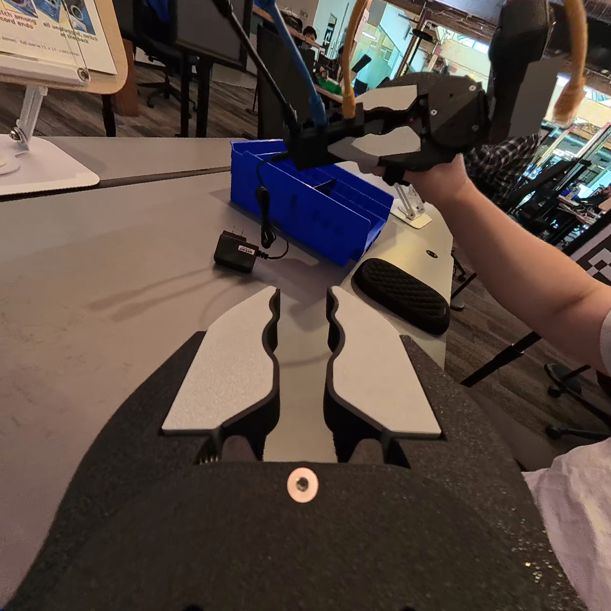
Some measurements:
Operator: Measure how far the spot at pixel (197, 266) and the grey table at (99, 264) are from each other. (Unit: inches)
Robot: 4.1
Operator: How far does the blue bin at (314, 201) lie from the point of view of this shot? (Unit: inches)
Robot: 16.8
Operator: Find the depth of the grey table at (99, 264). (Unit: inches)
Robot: 11.6
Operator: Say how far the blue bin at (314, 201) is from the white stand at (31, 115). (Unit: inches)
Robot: 15.9
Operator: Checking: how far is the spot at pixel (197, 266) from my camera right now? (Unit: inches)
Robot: 13.7
